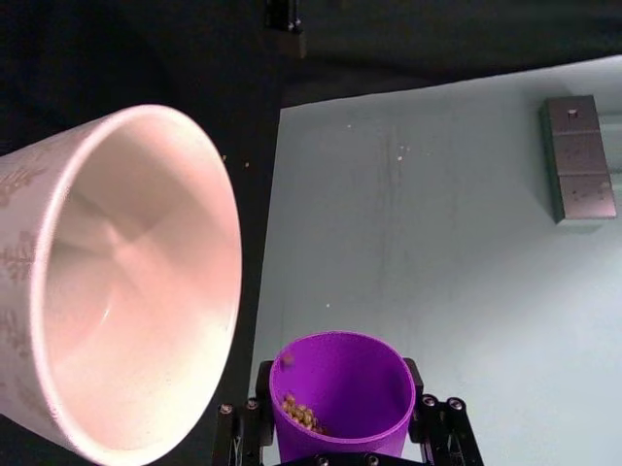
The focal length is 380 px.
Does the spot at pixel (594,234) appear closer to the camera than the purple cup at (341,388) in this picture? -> no
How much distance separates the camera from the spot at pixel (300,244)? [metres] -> 0.804 m
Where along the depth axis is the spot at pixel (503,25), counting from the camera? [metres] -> 0.743 m
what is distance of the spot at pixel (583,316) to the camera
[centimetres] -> 66.5 cm
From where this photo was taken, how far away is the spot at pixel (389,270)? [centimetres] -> 75.3 cm
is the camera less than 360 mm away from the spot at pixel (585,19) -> no
